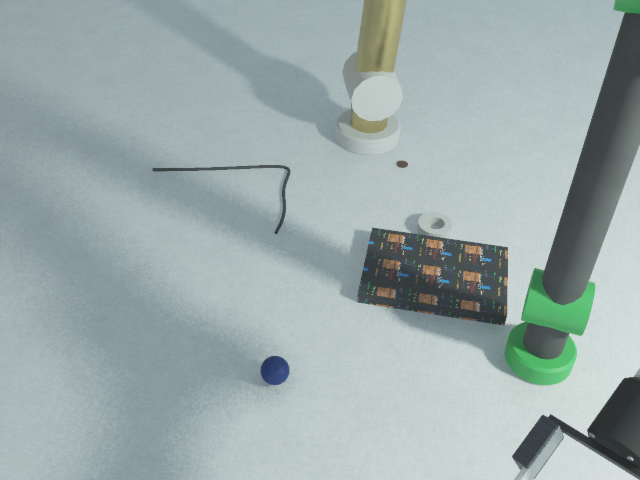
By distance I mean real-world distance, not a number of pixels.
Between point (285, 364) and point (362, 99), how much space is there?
1.836 feet

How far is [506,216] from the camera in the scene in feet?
4.33

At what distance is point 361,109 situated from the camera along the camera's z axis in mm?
1384

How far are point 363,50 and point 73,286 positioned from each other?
0.64 metres

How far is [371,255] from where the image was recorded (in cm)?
120.5

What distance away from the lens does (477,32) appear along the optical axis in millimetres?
1837

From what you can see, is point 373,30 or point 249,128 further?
point 249,128

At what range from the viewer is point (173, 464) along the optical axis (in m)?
0.94

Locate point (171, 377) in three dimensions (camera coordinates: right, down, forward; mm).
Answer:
(-205, 190, 1045)

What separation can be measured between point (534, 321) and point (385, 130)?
576mm

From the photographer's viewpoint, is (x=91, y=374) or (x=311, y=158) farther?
(x=311, y=158)

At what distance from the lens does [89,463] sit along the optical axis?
94.3cm

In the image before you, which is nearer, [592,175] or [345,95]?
[592,175]

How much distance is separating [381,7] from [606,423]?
864 millimetres

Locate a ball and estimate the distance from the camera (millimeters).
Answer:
[275,370], 1014 millimeters

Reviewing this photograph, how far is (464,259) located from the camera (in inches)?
47.38

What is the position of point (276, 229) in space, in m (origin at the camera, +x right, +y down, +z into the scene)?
(-0.073, -0.018, 1.272)

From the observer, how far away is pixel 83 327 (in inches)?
43.63
